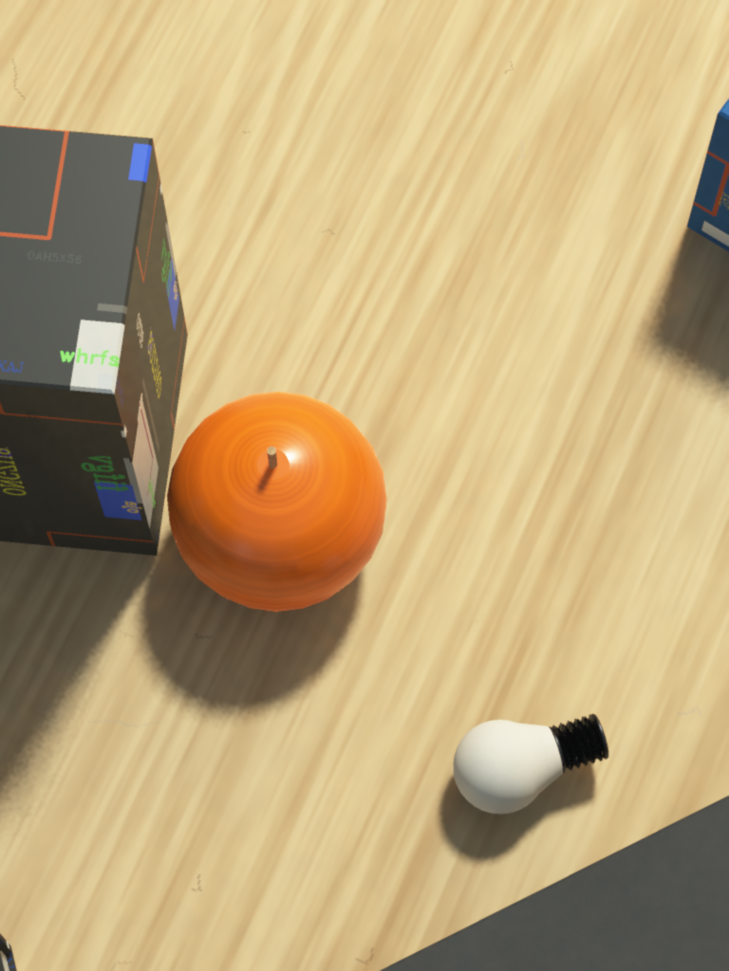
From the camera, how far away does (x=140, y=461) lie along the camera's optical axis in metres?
0.631

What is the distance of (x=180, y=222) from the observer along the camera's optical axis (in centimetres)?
72.7

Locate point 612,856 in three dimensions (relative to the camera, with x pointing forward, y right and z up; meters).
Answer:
(0.633, 0.068, -0.102)

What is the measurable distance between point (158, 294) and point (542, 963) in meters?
0.210

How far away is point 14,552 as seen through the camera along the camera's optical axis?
27.08 inches

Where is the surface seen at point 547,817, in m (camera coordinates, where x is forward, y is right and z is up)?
(0.658, 0.052, -0.095)

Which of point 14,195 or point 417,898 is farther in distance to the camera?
point 417,898

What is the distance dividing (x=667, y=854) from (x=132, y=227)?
0.224 m

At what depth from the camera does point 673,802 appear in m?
0.660

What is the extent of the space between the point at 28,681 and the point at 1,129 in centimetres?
16.7

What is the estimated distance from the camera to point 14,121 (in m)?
0.741

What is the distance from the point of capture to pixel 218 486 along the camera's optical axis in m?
0.637

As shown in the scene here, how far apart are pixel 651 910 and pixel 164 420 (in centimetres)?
19.7

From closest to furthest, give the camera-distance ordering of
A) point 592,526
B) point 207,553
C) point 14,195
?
point 14,195
point 207,553
point 592,526

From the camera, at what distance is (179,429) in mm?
702

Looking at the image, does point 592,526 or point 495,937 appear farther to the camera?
point 592,526

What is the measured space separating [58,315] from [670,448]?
20.9 centimetres

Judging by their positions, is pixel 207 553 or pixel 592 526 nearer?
pixel 207 553

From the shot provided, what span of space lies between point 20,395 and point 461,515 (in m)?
0.163

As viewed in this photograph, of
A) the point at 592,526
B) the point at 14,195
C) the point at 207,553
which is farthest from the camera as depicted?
the point at 592,526

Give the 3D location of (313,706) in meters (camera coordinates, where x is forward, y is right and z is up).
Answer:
(0.670, -0.015, -0.064)

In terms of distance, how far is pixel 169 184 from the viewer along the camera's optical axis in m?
0.732

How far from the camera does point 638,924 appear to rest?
2.053 feet
